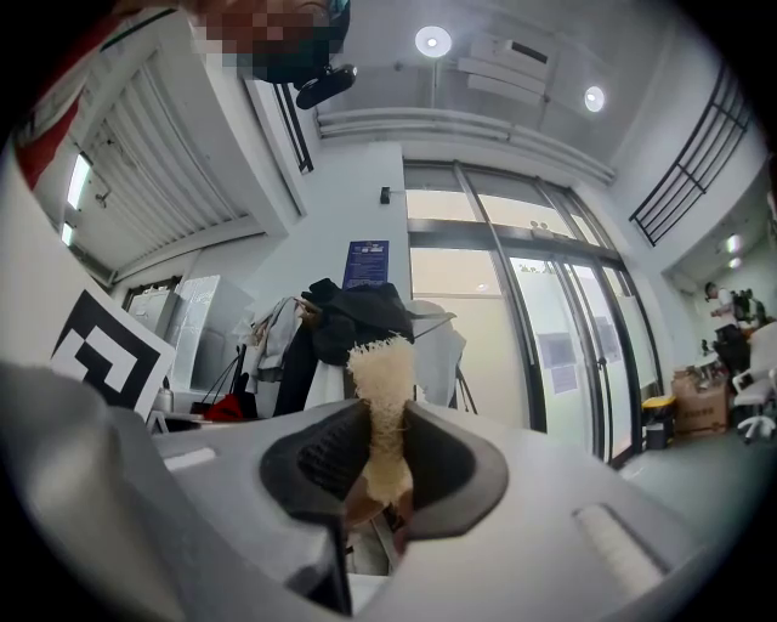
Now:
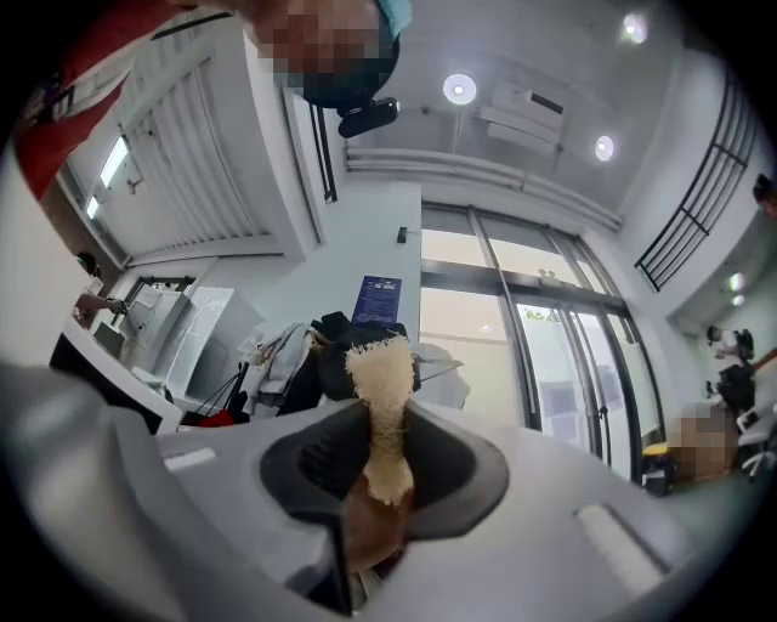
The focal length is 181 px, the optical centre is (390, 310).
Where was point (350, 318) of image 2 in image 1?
[340, 286]
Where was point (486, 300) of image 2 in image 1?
[478, 256]
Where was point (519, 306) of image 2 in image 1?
[512, 260]
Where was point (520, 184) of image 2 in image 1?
[506, 136]
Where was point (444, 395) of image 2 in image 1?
[440, 350]
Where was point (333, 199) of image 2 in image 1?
[309, 169]
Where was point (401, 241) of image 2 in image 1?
[384, 201]
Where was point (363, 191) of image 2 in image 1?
[340, 156]
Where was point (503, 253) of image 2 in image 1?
[492, 207]
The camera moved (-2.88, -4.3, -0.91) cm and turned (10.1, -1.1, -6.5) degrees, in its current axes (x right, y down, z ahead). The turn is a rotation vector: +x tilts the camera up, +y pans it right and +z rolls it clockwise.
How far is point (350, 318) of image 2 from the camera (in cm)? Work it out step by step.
Same point in image 1: (340, 286)
Lens distortion: small
With the camera's turn undone = (340, 286) rotated by (-10.1, 1.1, 6.5) degrees = (345, 313)
Parallax in x = 345 − 350 = -5 px, too small to triangulate
Depth ≈ 122.5 cm
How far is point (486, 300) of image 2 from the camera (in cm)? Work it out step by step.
Same point in image 1: (478, 256)
Lens distortion: small
With the camera's turn undone = (478, 256) rotated by (-10.1, 1.1, 6.5) degrees = (483, 299)
Parallax in x = 483 − 486 = -3 px, too small to triangulate
Depth ≈ 185.2 cm
